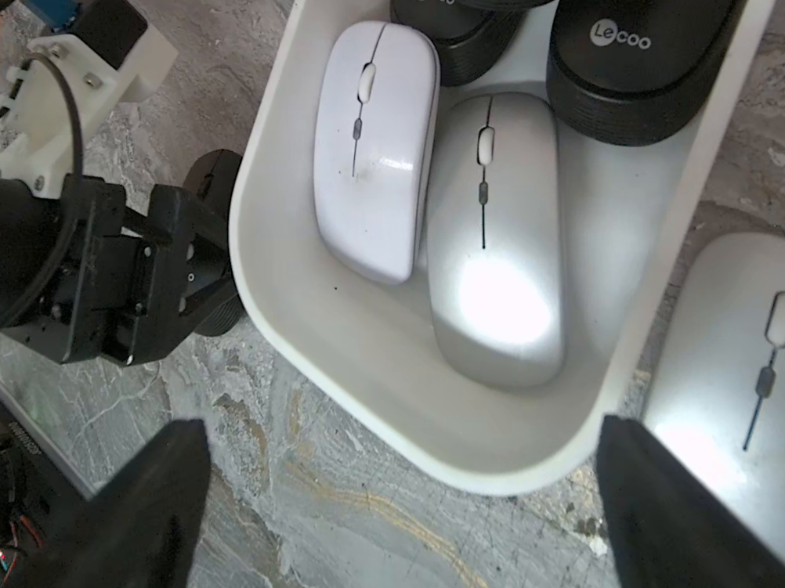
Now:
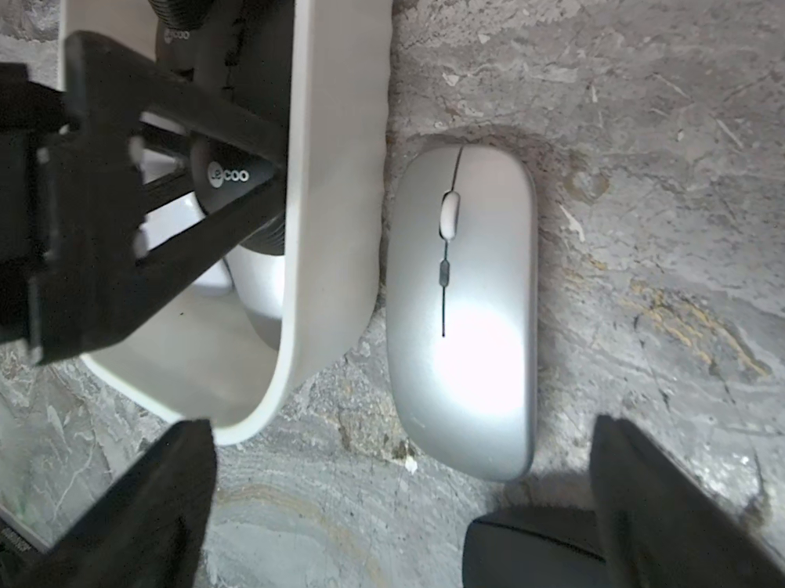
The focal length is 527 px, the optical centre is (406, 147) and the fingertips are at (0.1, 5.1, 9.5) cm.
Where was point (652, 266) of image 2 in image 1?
out of view
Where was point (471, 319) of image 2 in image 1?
[784, 441]
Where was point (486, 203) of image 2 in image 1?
out of view
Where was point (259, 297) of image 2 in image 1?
[456, 311]
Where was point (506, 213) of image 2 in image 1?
out of view
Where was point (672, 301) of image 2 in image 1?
out of view
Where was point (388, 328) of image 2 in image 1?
[646, 407]
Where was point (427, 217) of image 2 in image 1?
[741, 308]
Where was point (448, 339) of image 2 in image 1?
[749, 453]
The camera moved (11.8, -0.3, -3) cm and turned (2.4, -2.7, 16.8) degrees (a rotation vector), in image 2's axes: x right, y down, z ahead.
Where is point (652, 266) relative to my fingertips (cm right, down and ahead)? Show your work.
In image 1: out of view, so can't triangulate
Depth by eye ≈ 16.7 cm
Right of the camera ≈ 7.8 cm
Down from the camera ≈ 3.5 cm
From the fingertips = (right, down, depth) - fingertips = (7.8, 3.5, 16.7) - (0.1, 5.1, 9.5) = (7.7, -1.6, 7.2) cm
Between the fingers? no
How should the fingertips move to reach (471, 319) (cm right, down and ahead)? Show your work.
In image 1: (784, 441)
Lens distortion: small
With the camera's turn undone = (784, 441) rotated by (-2.4, 2.7, -16.8) degrees = (909, 348)
Parallax in x = 909 - 471 = 438 px
Pixels from centre = 909 - 406 = 503 px
Depth = (focal length × move right - pixels from centre × move ahead) / parallax = (527 × 11.8 - 503 × (-3)) / 438 = (6218.6 - (-1509)) / 438 = 7727.6 / 438 = 17.6 cm
Right of the camera ≈ 2.2 cm
Down from the camera ≈ 5.4 cm
From the fingertips = (right, down, depth) - fingertips = (2.2, 5.4, 17.6) - (0.1, 5.1, 9.5) = (2.1, 0.3, 8.1) cm
Between the fingers? no
